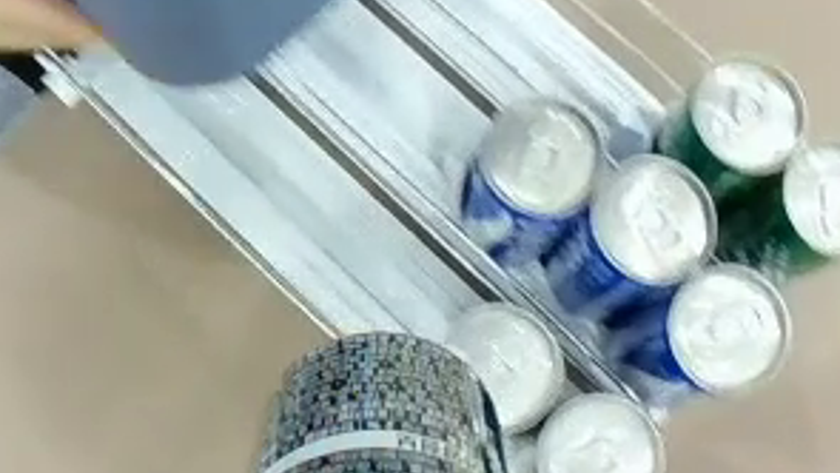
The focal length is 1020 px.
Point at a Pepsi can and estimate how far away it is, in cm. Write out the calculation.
Position in the image: (531, 175)
Edges: (475, 154), (582, 208)
Apparent size = sqrt((582 - 475)**2 + (208 - 154)**2) = 120 px
Real size ~ 4.9 cm
Distance from the camera = focal length * real size / apparent size = 1020 * 4.9 / 120 = 41.6 cm
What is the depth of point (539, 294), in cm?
53.8
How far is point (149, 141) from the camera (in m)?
0.560
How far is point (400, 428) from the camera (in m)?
0.152
